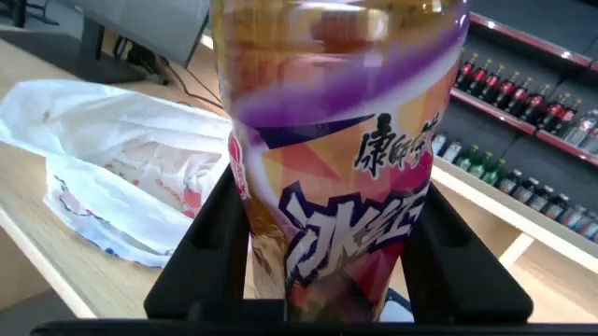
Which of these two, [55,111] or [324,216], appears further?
[55,111]

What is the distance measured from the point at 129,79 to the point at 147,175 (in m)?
0.38

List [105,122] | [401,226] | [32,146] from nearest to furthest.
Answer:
[401,226]
[32,146]
[105,122]

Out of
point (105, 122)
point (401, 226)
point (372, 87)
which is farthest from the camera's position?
point (105, 122)

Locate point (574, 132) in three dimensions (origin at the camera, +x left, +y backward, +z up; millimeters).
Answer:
(-1402, -1527, 178)

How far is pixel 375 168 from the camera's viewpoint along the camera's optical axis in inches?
2.77

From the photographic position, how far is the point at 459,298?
0.07m

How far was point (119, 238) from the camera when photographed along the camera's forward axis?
0.30 m

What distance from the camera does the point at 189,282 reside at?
69 mm

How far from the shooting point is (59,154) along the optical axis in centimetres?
31.0

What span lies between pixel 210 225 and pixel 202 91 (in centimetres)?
75.1

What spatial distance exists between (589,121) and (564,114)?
0.333 ft

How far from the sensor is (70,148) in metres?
0.38

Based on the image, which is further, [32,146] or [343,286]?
[32,146]

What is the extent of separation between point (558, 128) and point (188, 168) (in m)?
1.90

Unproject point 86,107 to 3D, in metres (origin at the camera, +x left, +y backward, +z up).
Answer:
(0.283, -0.402, 0.079)

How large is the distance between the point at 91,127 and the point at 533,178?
2.16m

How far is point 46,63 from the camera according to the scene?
1.980 ft

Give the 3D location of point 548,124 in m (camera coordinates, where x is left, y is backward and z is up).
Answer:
(-1.322, -1.591, 0.225)

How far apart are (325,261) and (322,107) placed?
4.4 cm

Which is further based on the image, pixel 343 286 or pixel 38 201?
pixel 38 201

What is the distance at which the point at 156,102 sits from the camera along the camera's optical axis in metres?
0.46

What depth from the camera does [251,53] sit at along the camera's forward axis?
6.2 cm
